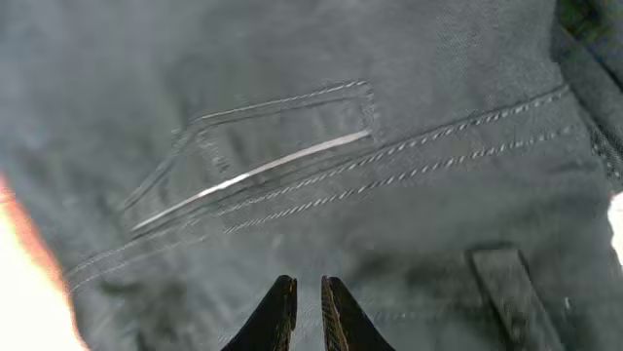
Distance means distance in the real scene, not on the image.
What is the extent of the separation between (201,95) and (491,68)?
0.130 meters

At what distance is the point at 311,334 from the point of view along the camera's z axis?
0.521 ft

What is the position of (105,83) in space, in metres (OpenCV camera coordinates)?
(-0.117, -0.052, 0.181)

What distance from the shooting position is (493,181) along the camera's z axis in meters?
0.120

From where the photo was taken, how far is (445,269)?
0.426 feet

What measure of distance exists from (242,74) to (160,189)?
8.3cm

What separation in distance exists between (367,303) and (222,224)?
8.2 cm

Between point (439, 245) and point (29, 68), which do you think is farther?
point (29, 68)

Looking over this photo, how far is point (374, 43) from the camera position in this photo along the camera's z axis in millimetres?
127

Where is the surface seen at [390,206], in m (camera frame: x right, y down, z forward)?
(0.035, 0.014, 0.134)

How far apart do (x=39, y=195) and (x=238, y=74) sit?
186mm

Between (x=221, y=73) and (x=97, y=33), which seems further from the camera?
(x=97, y=33)

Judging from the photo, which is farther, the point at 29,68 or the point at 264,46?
the point at 29,68

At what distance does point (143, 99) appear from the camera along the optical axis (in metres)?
0.174

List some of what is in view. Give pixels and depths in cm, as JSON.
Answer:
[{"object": "black fabric", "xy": [291, 146], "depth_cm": 14.8}]

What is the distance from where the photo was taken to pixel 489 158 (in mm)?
120

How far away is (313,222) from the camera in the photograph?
0.148 metres

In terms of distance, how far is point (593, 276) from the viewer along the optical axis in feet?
0.366
